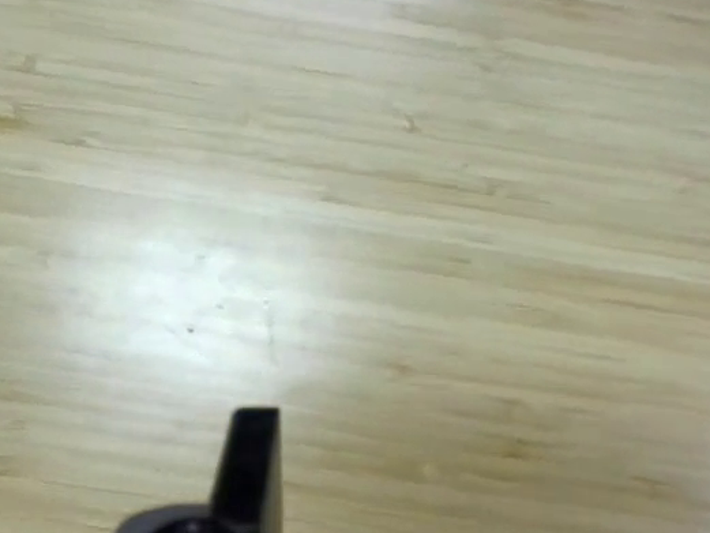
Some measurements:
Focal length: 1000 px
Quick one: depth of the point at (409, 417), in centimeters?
41.1 centimeters.
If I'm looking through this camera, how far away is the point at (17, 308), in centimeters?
41.2 centimeters.
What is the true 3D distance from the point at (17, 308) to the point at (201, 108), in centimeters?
11.2 centimeters.
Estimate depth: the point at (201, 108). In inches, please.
16.6 inches.
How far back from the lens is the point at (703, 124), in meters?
0.426 meters.
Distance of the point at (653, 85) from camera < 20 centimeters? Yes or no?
No.
